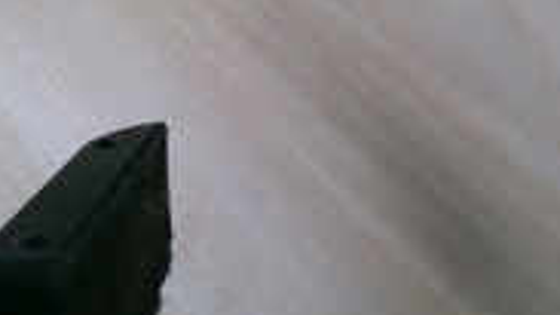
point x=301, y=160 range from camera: 163 millimetres
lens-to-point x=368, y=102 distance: 160 millimetres
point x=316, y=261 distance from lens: 164 millimetres
